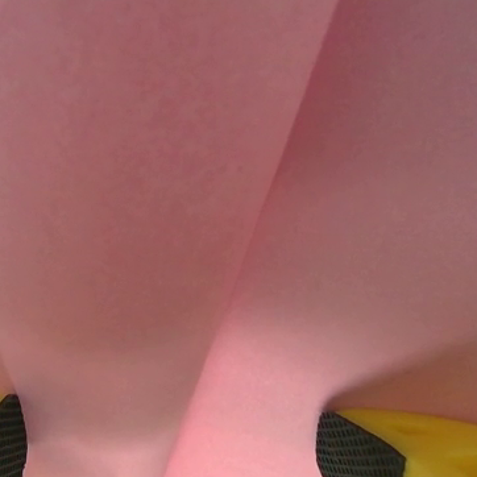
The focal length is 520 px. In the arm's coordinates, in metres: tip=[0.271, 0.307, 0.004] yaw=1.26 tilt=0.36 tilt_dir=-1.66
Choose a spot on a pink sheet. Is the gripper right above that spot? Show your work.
Pink sheet: at (241, 210)
Where the gripper would land: (181, 419)
Error right in the image ~ 0.008 m
Error up in the image ~ 0.046 m
Image right, in the arm's axes = (cos(yaw), sin(yaw)) = (cos(1.26), sin(1.26)) = (0.306, 0.952)
Image up, in the arm's axes = (-sin(yaw), cos(yaw)) = (-0.952, 0.306)
Move = error right * image right + error up * image up = 0.008 * (0.306, 0.952) + 0.046 * (-0.952, 0.306) = (-0.041, 0.022) m
Goal = tip + move = (0.271, 0.307) + (-0.041, 0.022) = (0.230, 0.329) m
Distance to move = sqrt((-0.041)**2 + 0.022**2) = 0.047 m
Lined up (within 0.02 m)? 0.047 >= 0.02, so no
